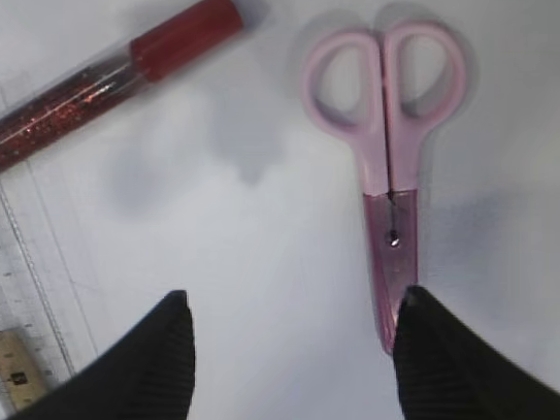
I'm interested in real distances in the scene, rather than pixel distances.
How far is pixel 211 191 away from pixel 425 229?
3.09 inches

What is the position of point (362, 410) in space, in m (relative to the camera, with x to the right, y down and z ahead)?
(0.034, 0.083, 0.212)

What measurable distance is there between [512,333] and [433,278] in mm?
41

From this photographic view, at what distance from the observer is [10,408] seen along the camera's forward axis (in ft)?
0.649

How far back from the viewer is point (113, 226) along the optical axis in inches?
7.20

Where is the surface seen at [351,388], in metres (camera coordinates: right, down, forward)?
(0.029, 0.073, 0.208)

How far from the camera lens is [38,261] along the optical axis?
0.187 meters

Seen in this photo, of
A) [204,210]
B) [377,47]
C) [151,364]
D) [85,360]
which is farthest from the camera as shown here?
[85,360]

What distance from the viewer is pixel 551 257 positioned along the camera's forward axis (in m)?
0.187

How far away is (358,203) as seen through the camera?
0.180 metres

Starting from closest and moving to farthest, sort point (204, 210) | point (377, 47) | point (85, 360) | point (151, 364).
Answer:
point (151, 364)
point (377, 47)
point (204, 210)
point (85, 360)

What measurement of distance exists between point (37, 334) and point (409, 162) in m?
0.151

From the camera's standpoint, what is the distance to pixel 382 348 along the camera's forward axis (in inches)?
7.89

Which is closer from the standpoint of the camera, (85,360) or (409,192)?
(409,192)

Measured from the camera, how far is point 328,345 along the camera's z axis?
0.201 metres

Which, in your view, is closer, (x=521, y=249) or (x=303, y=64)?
(x=303, y=64)

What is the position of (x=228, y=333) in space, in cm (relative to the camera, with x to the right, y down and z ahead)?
(-2.0, 4.8, 19.9)

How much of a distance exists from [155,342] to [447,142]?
122 mm

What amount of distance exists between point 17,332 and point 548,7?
217 millimetres

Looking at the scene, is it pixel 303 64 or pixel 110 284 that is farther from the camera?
pixel 110 284

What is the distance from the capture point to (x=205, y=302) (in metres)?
0.194

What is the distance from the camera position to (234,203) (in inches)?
7.09
